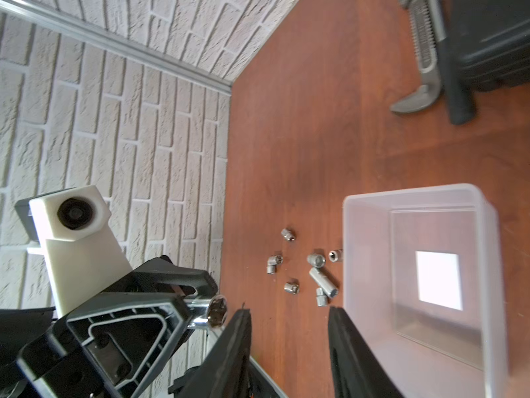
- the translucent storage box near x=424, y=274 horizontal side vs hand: Right.
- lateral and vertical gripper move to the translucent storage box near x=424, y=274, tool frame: 5 inches to the right, then 3 inches down.
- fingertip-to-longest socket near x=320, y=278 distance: 10 inches.
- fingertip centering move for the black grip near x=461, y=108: 6 inches to the right, then 3 inches up.
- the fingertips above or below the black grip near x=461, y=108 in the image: Below.
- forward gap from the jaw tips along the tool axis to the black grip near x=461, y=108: 6 inches.
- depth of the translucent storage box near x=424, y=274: 9 inches.
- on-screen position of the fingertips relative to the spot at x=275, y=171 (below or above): Below.
